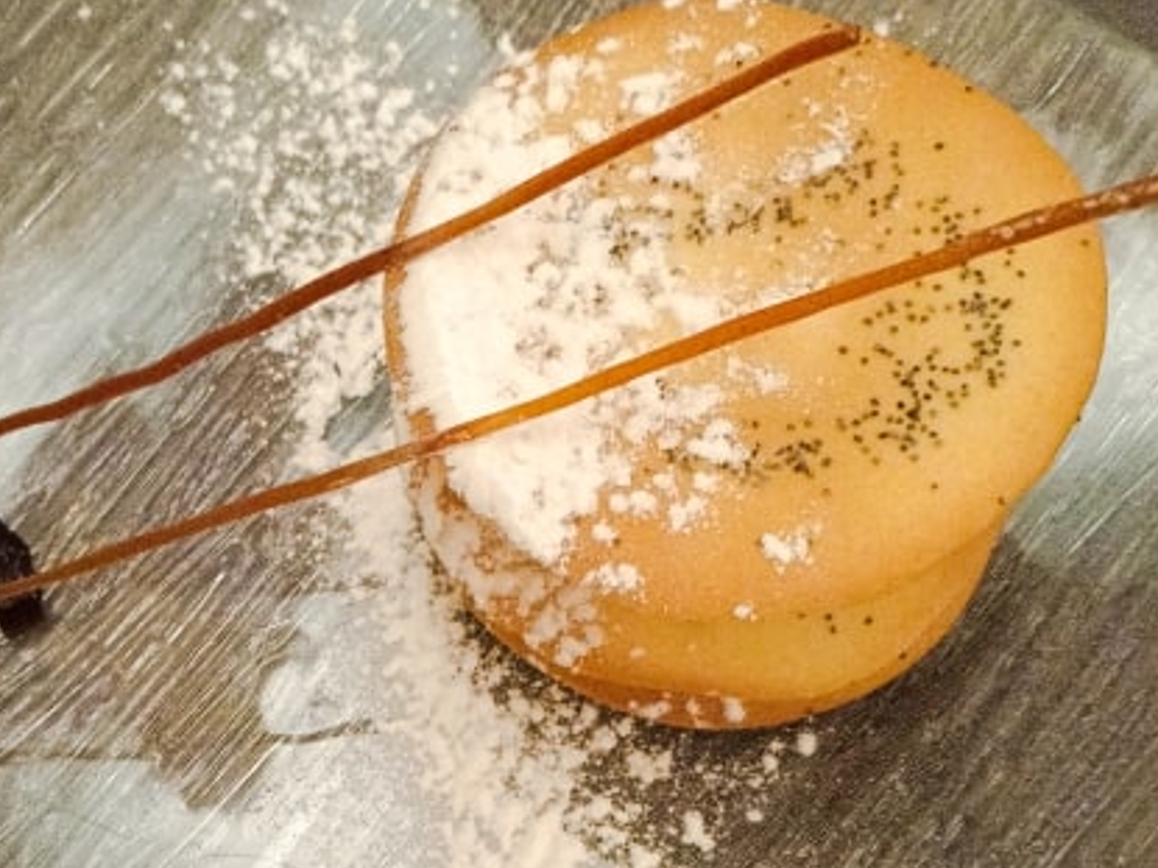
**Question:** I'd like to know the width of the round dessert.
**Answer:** about 6.8 cm

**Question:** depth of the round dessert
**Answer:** about 28.9 cm

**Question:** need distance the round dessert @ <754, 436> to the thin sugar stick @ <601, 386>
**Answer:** about 1.7 cm

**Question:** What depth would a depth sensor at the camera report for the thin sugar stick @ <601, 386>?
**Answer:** about 28.4 cm

